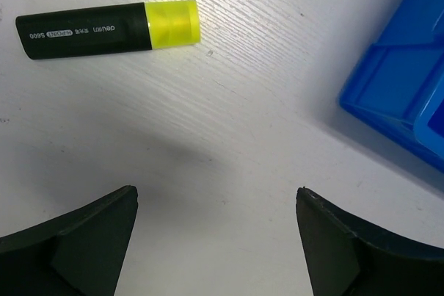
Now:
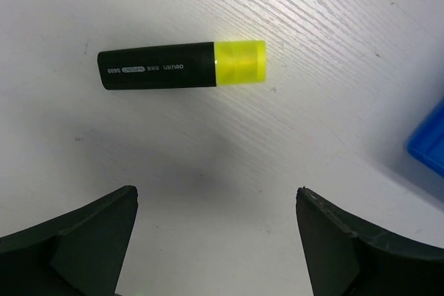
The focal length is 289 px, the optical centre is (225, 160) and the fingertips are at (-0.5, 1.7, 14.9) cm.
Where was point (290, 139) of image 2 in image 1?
[233, 103]
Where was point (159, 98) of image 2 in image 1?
[93, 68]
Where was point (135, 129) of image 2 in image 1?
[69, 104]
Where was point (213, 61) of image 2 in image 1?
[145, 22]
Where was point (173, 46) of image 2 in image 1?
[100, 8]
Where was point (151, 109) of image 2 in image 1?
[85, 80]
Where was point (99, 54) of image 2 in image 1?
[17, 19]
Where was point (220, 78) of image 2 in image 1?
[155, 41]
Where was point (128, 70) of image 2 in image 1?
[53, 35]
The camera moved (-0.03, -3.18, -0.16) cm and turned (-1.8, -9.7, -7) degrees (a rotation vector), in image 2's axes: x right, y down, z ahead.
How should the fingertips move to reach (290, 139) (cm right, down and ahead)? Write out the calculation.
In image 1: (233, 103)
Lens distortion: small
With the camera's turn undone = (233, 103) rotated by (1.8, 9.7, 7) degrees = (291, 97)
Disparity in y = 97 − 139 = -42 px
Pixels from centre = 97 − 160 = -63 px
Depth = (focal length × move down − pixels from centre × move ahead) / disparity = (289 × (-3.18) − (-63) × (-0.16)) / (-42) = (-919.02 − 10.08) / (-42) = -929.1 / (-42) = 22.1 cm
Right of the camera = (x − centre x) × depth / focal length = (290 − 225) × 22.1 / 289 = 5.0 cm
Down from the camera = (y − centre y) × depth / focal length = (139 − 160) × 22.1 / 289 = -1.6 cm
From the fingertips = (right, down, depth) − fingertips = (5.0, -1.6, 22.1) − (-0.5, 1.7, 14.9) = (5.5, -3.3, 7.2) cm
Would the fingertips close on that exact spot? no
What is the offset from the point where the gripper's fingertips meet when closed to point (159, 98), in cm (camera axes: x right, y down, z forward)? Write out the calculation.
In image 1: (93, 68)
Lens distortion: small
With the camera's turn undone = (93, 68) rotated by (1.8, 9.7, 7) degrees = (159, 52)
Disparity in y = 52 − 98 = -46 px
Pixels from centre = 52 − 160 = -108 px
Depth = (focal length × move down − pixels from centre × move ahead) / disparity = (289 × (-3.18) − (-108) × (-0.16)) / (-46) = (-919.02 − 17.28) / (-46) = -936.3 / (-46) = 20.4 cm
Right of the camera = (x − centre x) × depth / focal length = (159 − 225) × 20.4 / 289 = -4.7 cm
Down from the camera = (y − centre y) × depth / focal length = (98 − 160) × 20.4 / 289 = -4.4 cm
From the fingertips = (right, down, depth) − fingertips = (-4.7, -4.4, 20.4) − (-0.5, 1.7, 14.9) = (-4.2, -6.1, 5.5) cm
Would the fingertips close on that exact spot? no
